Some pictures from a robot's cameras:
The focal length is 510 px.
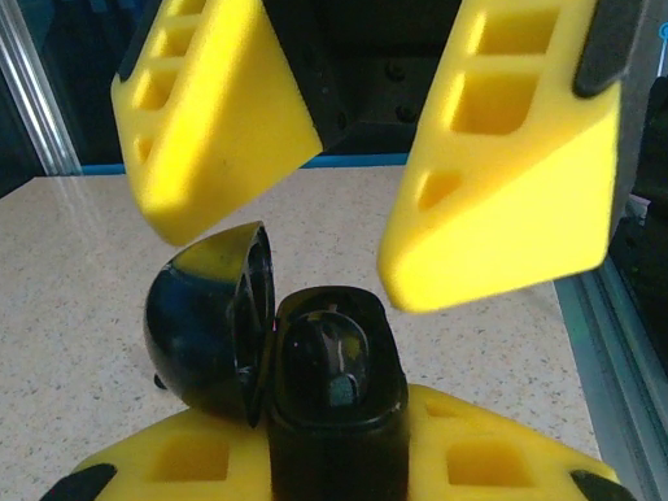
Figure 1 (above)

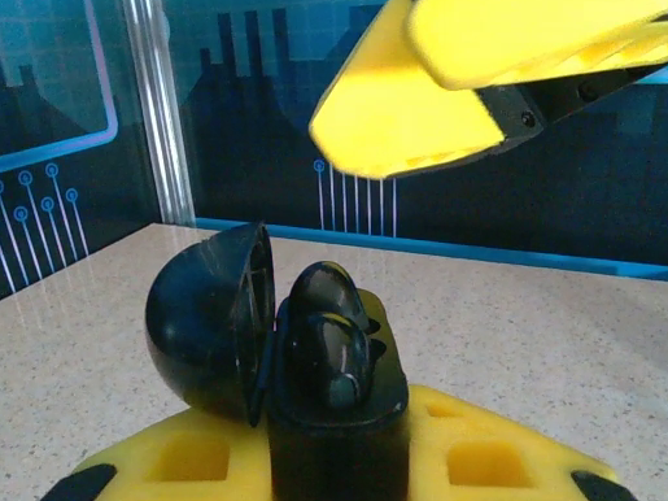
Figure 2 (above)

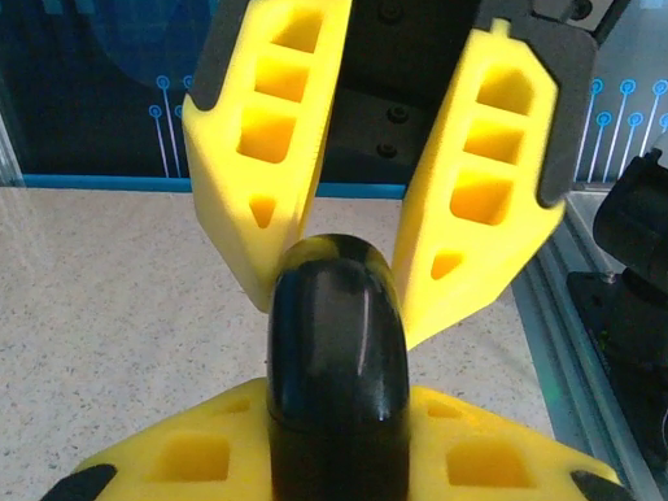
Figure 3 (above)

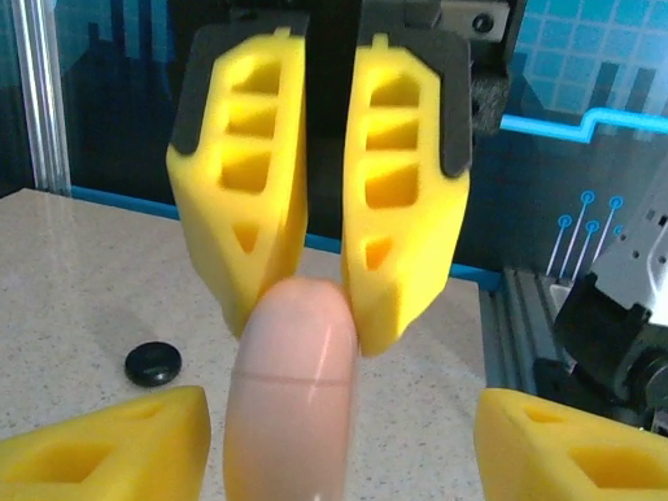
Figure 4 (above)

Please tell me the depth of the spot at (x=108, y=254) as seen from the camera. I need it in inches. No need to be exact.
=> ~25 inches.
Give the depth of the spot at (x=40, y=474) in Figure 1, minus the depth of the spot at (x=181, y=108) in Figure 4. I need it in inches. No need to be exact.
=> 8 inches.
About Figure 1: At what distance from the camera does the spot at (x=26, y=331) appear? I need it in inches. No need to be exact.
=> ~17 inches.
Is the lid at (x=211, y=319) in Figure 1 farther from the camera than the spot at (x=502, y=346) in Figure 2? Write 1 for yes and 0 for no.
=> 0
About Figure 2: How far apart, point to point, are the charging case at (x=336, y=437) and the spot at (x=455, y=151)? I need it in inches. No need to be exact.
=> ~4 inches.
